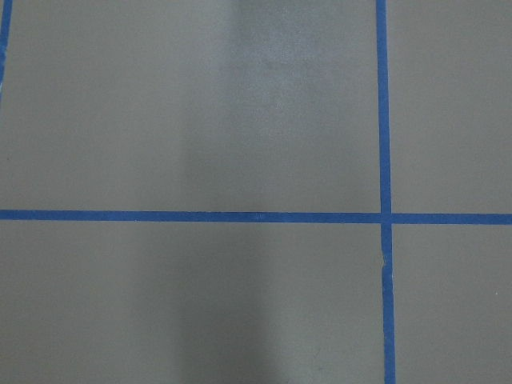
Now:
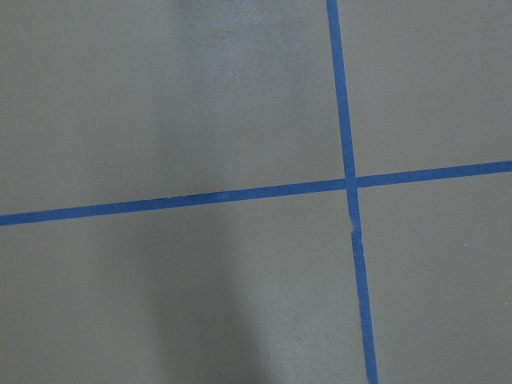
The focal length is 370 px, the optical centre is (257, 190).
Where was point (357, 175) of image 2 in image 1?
[392, 211]
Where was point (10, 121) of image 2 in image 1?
[71, 124]
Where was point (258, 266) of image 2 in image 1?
[287, 289]
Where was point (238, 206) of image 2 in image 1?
[273, 227]
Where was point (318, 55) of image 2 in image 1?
[365, 94]
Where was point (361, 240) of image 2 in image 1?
[391, 275]
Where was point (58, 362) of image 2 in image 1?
[81, 360]
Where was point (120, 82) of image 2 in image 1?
[177, 100]
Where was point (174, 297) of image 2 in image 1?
[201, 309]
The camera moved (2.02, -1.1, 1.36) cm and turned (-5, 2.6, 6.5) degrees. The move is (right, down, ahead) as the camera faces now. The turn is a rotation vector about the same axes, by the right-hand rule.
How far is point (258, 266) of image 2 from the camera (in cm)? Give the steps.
Match in image 1: (287, 289)
Lens distortion: small
Corrected for the turn = (287, 289) rotated by (5, -2.6, -6.5) degrees = (279, 252)
Shift in x = 279 − 258 = 21 px
Pixels from centre = 279 − 257 = 22 px
Depth = (focal length × move right − pixels from centre × move ahead) ÷ shift = (370 × 2.02 − 22 × 1.36) ÷ 21 = (747.4 − 29.92) ÷ 21 = 717.48 ÷ 21 = 34.2 cm
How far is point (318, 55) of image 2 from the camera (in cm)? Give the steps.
Match in image 1: (365, 94)
Lens distortion: small
Corrected for the turn = (365, 94) rotated by (5, -2.6, -6.5) degrees = (336, 49)
Shift in x = 336 − 318 = 18 px
Pixels from centre = 336 − 257 = 79 px
Depth = (focal length × move right − pixels from centre × move ahead) ÷ shift = (370 × 2.02 − 79 × 1.36) ÷ 18 = (747.4 − 107.44) ÷ 18 = 639.96 ÷ 18 = 35.6 cm
